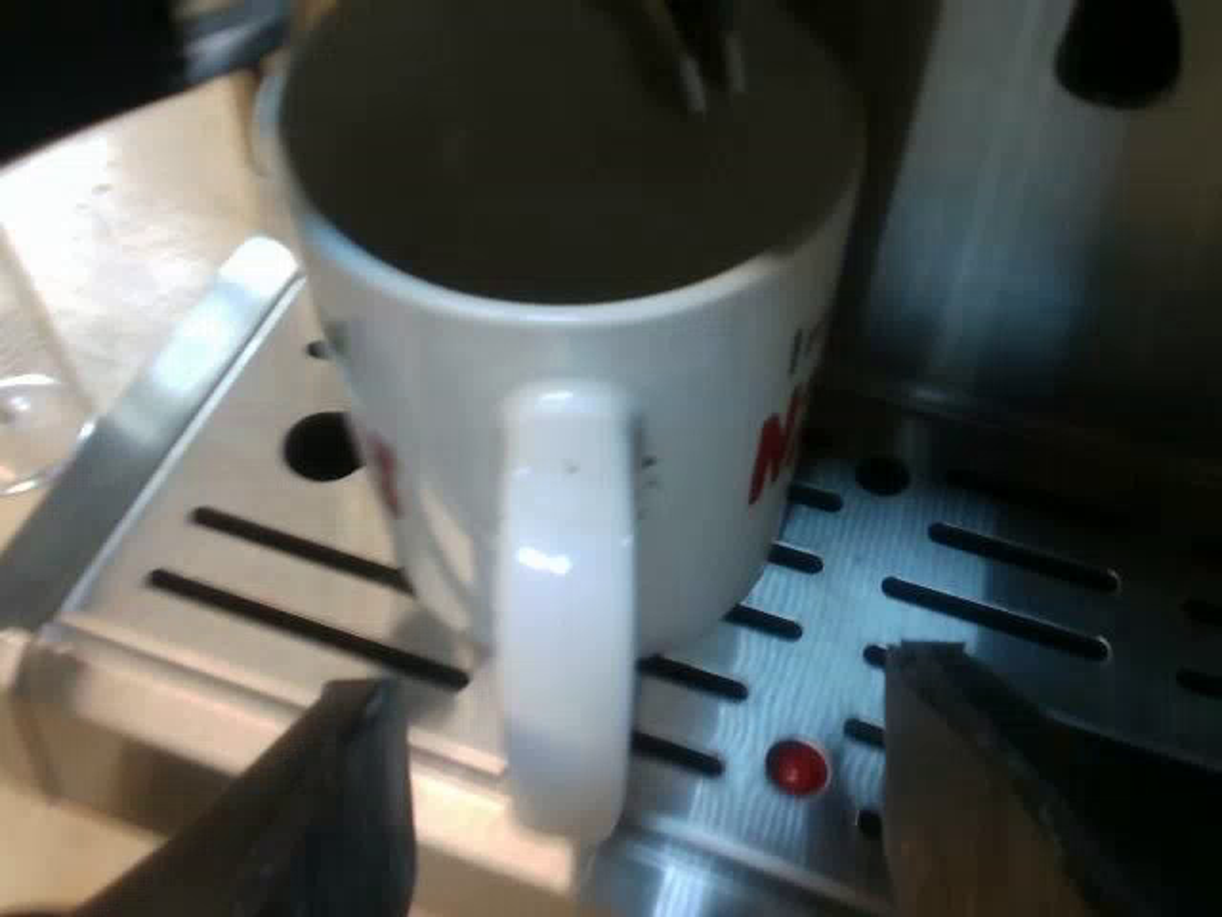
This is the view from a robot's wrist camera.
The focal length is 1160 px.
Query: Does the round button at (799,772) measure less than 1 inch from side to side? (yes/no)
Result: yes
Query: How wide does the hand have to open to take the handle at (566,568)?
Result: Just about 1.6 centimetres.
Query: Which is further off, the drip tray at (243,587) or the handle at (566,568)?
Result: My answer is the drip tray.
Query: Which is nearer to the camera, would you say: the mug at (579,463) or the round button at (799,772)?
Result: It looks like the mug is nearer.
